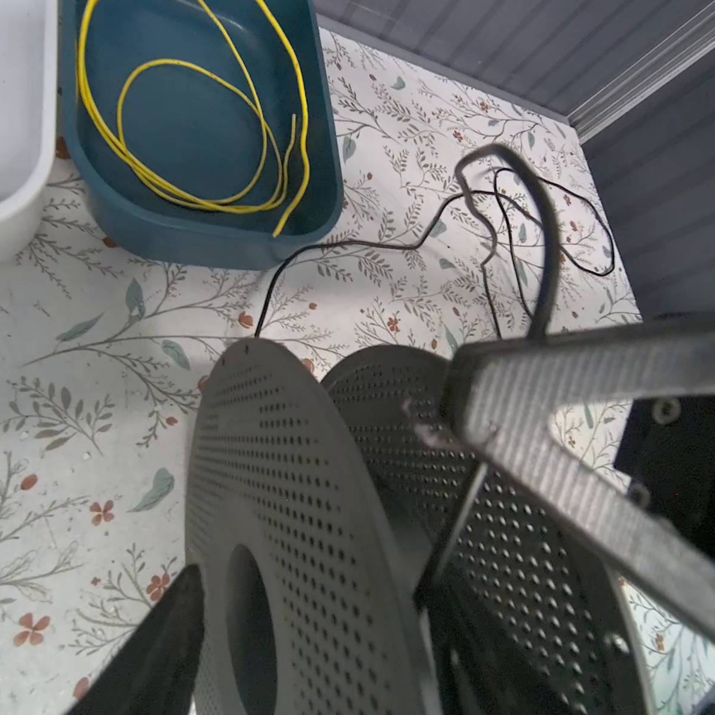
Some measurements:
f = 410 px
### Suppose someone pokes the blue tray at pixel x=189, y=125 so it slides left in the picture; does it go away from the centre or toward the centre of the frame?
away from the centre

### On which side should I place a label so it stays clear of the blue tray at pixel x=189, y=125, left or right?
right

